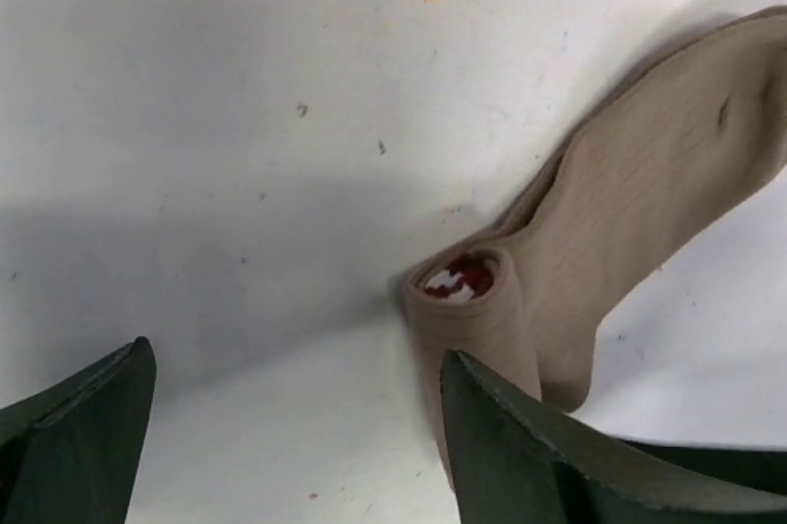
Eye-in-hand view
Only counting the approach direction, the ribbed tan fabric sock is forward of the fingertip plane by 10.1 centimeters.
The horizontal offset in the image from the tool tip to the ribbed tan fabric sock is 14.0 centimeters to the right.
